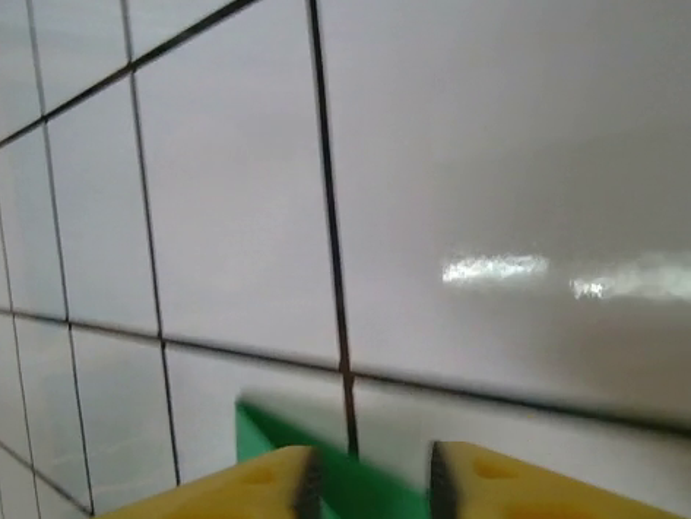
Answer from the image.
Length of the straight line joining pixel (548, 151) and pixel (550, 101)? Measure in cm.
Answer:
0.9 centimeters
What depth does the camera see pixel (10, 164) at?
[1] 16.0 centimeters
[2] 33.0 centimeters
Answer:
2
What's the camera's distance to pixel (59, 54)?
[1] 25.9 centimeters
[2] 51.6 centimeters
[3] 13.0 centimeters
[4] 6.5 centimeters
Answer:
1
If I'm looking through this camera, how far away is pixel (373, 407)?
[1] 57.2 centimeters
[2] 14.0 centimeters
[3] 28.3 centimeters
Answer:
2
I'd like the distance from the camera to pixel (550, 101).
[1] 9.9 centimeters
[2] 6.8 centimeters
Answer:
1
